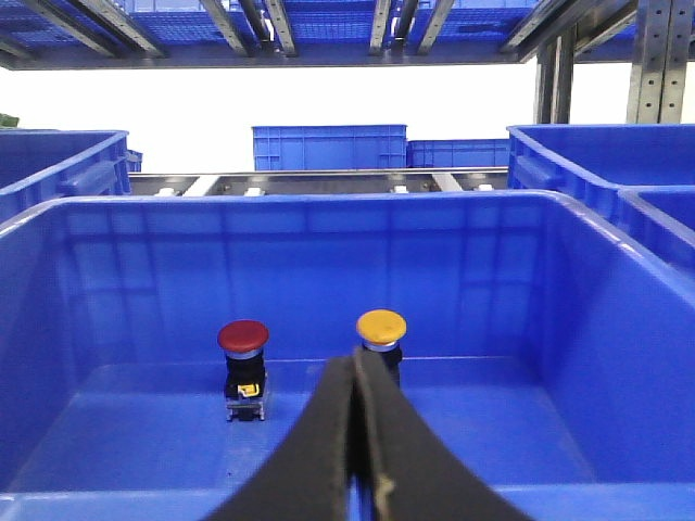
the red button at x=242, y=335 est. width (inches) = 1.5
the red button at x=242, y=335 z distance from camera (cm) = 39.8
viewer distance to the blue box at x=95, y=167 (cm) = 60.9
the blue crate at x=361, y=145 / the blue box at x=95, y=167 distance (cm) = 80.5
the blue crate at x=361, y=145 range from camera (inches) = 52.4
